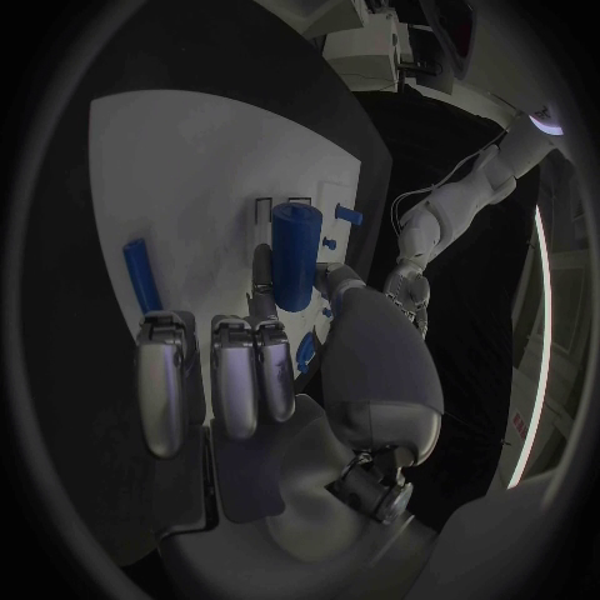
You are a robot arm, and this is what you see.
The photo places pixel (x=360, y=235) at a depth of 42.9 centimeters.
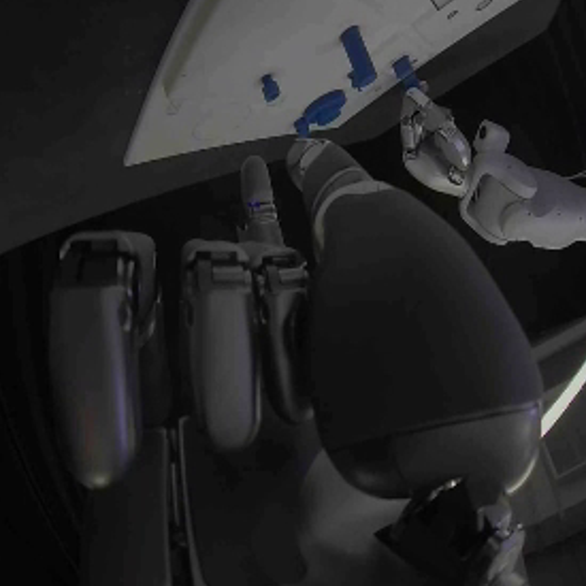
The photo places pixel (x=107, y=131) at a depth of 18.5 centimeters.
